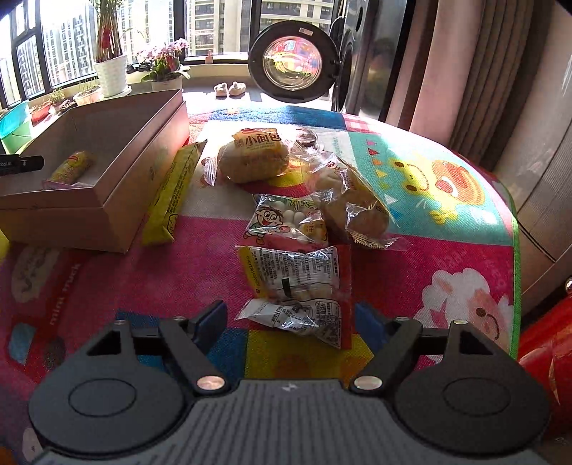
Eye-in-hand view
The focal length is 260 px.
By my estimate, the long yellow packet located at (175, 190) is 213 mm from the camera.
The real-world distance between the spot at (501, 183) and the long yellow packet located at (175, 190) is approximately 479 mm.
Seen from the camera, of the curtain located at (464, 71) and the candy bag located at (289, 222) the further one is the curtain.
The straight-line distance between the candy bag located at (289, 222) and the curtain located at (464, 71) is 471 mm.
From the lens, the spot at (253, 122) is about 347 mm away.
In this image, the depth of the spot at (249, 339) is roughly 160 mm.
The real-world distance between the spot at (253, 122) and the spot at (122, 64) is approximately 2236 mm.
Straight-line distance, the spot at (294, 53) to the spot at (108, 113): 1320 mm.
